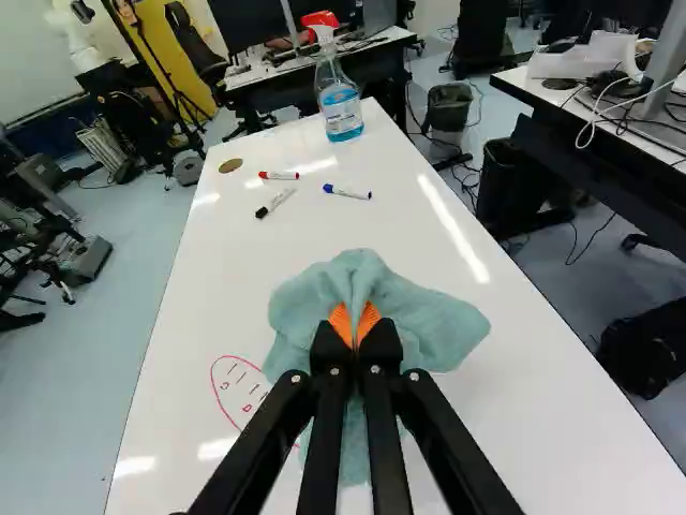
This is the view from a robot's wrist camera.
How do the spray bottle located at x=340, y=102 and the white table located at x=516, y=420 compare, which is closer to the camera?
The white table
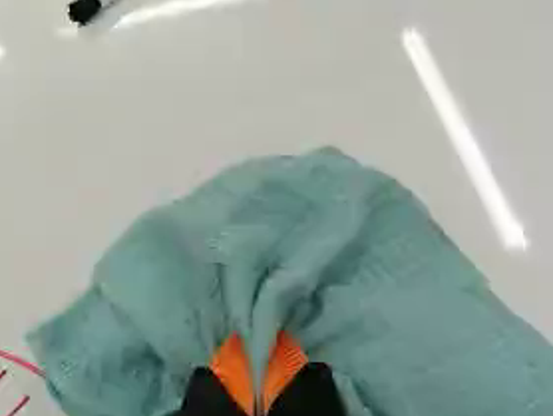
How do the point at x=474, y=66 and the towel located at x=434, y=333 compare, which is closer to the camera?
The towel located at x=434, y=333
